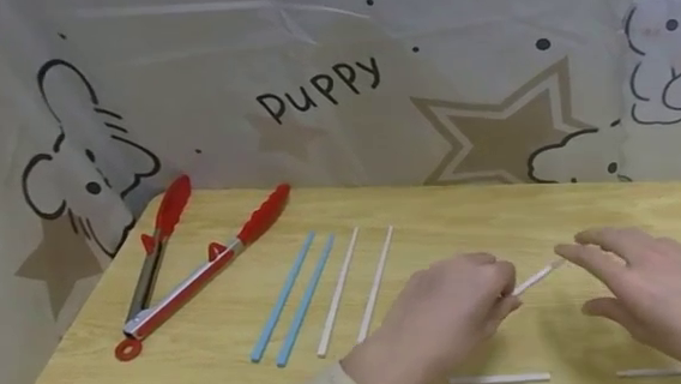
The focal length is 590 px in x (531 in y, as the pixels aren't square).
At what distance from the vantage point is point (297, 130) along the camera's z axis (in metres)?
0.672

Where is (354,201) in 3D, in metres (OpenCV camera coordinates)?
(0.018, 0.013, 0.711)

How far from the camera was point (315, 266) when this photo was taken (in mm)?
647

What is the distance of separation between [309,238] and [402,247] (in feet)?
0.345

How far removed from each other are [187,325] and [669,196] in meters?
0.533

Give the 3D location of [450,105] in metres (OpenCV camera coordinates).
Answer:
(0.112, -0.099, 0.598)

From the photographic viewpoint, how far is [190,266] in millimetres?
679

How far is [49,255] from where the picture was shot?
62.5cm

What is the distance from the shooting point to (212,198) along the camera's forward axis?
771 mm

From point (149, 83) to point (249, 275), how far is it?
0.785 ft

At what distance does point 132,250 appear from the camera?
0.720m

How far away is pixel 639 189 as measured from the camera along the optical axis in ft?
2.060

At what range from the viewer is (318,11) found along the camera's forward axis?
54.8 centimetres

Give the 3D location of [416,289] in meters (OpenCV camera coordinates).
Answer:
(0.051, 0.075, 0.405)

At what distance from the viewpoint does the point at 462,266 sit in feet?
1.342
